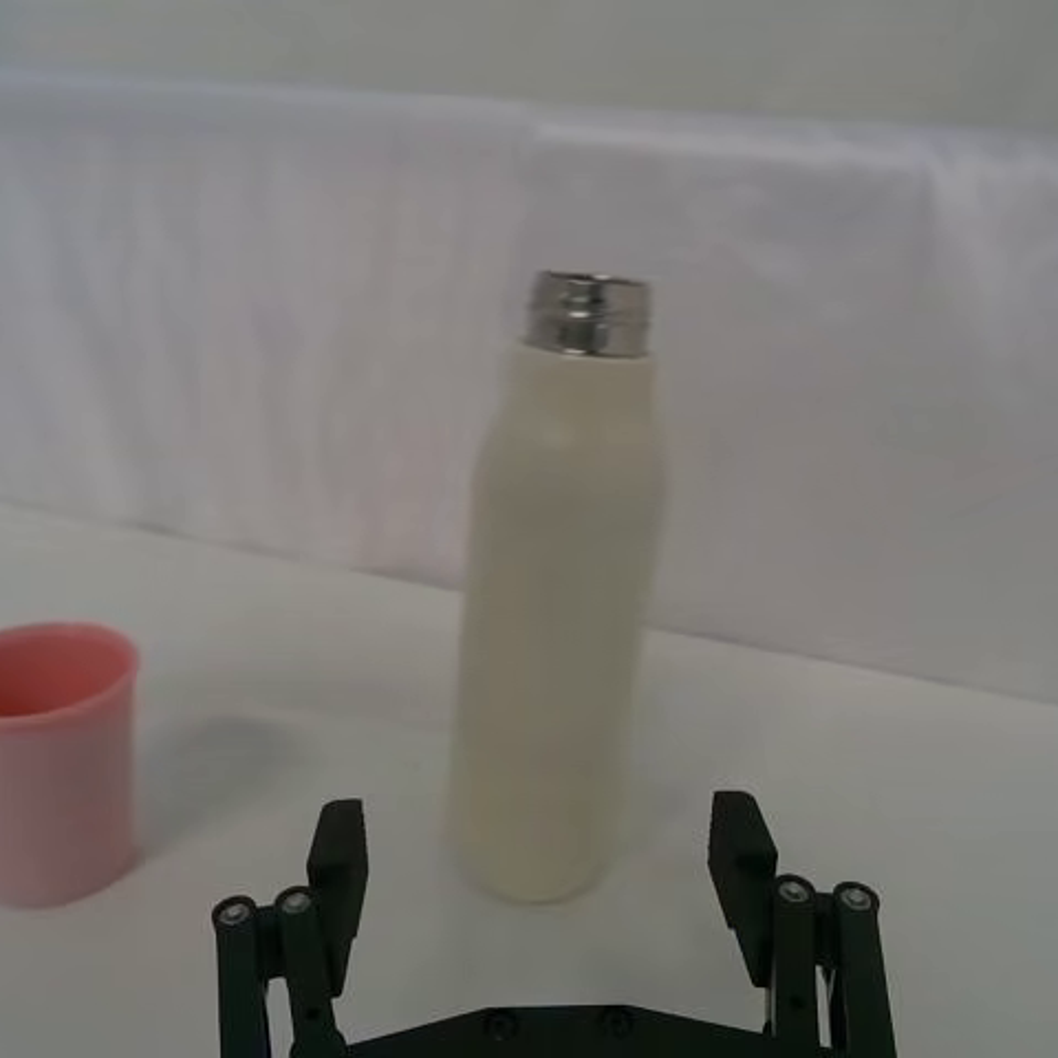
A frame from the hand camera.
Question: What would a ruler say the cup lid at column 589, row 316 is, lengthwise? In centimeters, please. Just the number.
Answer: 3.7

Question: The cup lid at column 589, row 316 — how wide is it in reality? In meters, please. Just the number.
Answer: 0.024

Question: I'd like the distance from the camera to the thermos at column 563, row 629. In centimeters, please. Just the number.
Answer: 28.6

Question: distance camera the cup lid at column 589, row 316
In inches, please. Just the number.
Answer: 10.3

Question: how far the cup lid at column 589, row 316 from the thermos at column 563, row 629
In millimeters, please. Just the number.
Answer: 100

